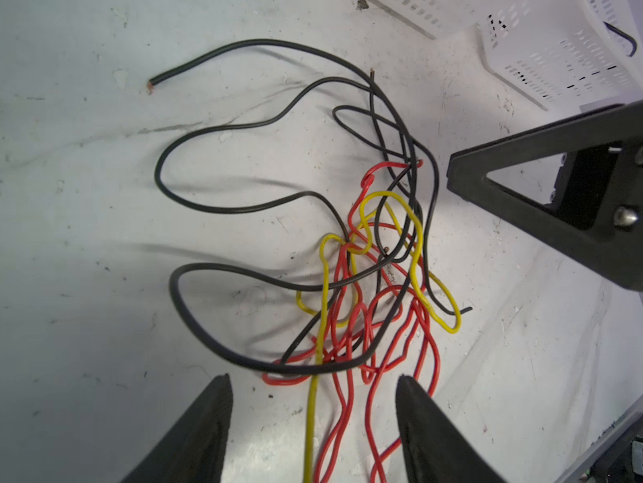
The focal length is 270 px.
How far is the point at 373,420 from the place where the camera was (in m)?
0.171

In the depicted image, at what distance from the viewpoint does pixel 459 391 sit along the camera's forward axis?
0.213m

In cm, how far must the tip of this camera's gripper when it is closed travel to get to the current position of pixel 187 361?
6.9

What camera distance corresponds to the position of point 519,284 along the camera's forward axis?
0.960ft

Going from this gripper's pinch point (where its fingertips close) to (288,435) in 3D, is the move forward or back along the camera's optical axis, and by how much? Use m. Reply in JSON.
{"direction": "forward", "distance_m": 0.049}

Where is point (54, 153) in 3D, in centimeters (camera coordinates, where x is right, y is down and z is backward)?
(-11.9, -3.7, -11.9)

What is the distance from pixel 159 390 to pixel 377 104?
0.788ft

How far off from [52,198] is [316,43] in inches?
7.83

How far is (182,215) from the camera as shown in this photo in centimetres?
14.0

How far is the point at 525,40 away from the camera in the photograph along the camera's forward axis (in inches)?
12.30

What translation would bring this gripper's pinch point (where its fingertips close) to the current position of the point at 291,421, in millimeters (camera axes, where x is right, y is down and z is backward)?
(-14, 40, -51)

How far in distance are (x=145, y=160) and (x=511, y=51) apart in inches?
16.24

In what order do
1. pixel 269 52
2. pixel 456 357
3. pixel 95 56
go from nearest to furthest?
1. pixel 95 56
2. pixel 269 52
3. pixel 456 357

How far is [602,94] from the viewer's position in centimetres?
38.2

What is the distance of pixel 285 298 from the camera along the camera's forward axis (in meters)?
0.158

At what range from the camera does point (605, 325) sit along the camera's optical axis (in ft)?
1.265

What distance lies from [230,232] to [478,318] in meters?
0.222

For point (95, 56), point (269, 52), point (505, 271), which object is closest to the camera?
point (95, 56)

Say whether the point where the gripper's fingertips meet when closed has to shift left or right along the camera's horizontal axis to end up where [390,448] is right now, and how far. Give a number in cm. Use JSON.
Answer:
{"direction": "right", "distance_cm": 4.5}

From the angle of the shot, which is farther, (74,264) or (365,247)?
(365,247)

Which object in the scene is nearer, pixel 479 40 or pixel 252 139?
pixel 252 139

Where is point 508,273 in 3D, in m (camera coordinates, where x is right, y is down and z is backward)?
(0.193, 0.031, -0.285)

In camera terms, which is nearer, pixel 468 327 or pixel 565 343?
pixel 468 327

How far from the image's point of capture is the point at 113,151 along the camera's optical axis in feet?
0.426

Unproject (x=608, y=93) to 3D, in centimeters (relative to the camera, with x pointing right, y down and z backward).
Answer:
(39.4, -19.0, -37.7)

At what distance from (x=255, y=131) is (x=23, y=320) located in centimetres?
13.7

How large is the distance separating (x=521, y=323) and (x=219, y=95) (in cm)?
32.8
